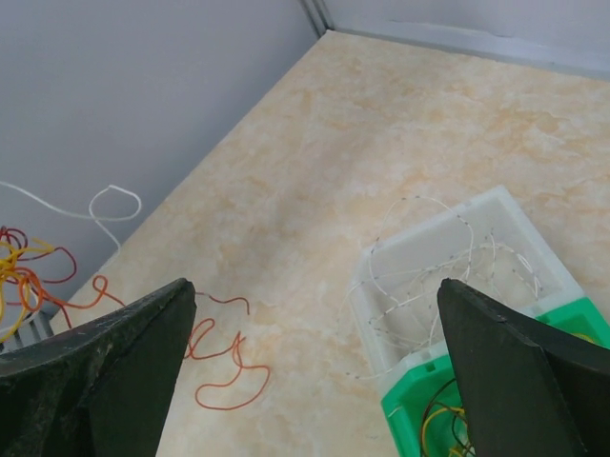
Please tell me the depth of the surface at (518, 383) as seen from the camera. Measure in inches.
3.4 in
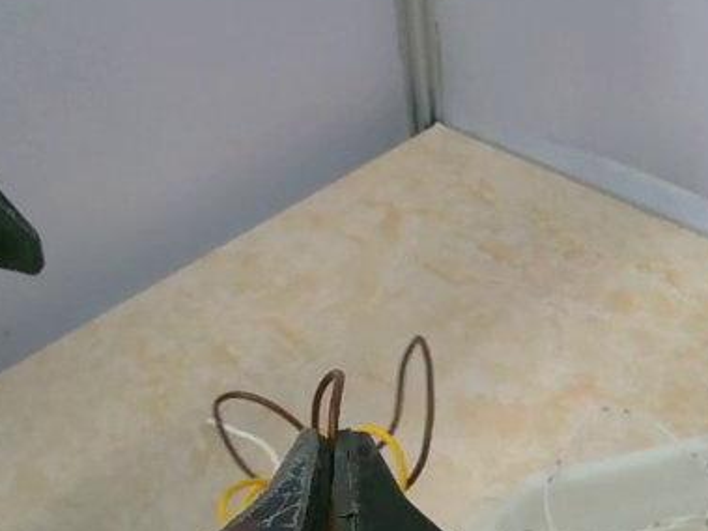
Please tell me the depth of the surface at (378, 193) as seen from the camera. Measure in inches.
32.5 in
